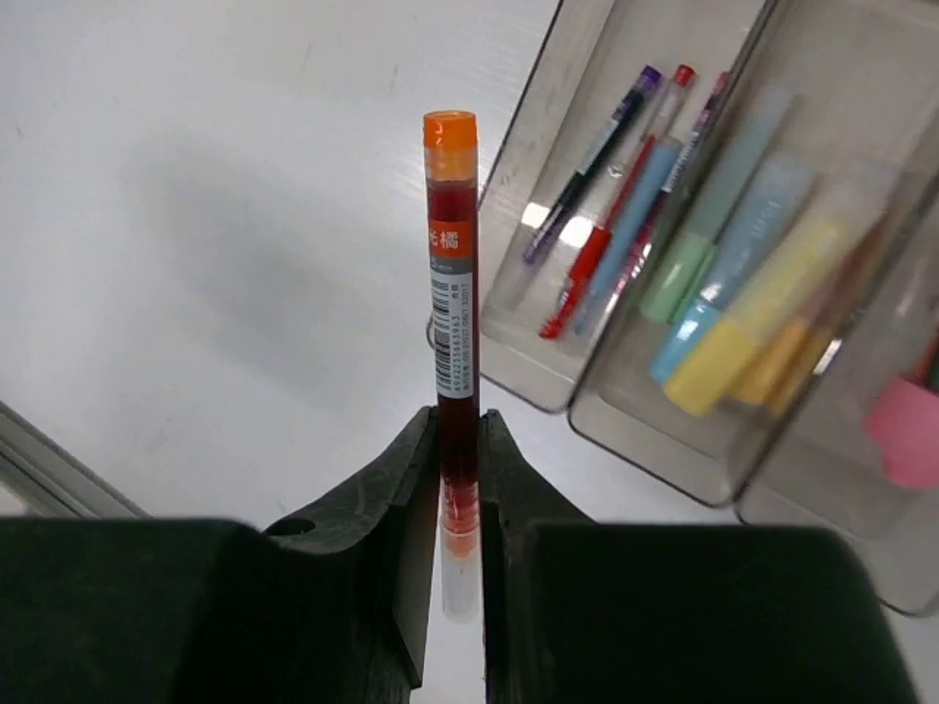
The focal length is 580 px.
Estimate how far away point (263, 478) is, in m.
0.412
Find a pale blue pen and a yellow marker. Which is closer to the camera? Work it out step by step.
Pale blue pen: pixel (663, 157), depth ≈ 27.6 cm
Yellow marker: pixel (845, 209), depth ≈ 23.3 cm
Compare the depths: 23.3 < 27.6
Closer to the camera: yellow marker
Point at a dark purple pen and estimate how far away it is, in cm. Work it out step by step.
Location: (643, 88)
Edges: (525, 264), (655, 69)
Span in the image = √((655 − 525)² + (264 − 69)²) = 234 px
True span ≈ 11.4 cm
Depth = focal length × true span ÷ span in the image = 580 × 11.4 ÷ 234 = 28.3 cm
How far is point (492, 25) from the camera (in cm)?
30.6
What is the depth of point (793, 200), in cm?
25.2
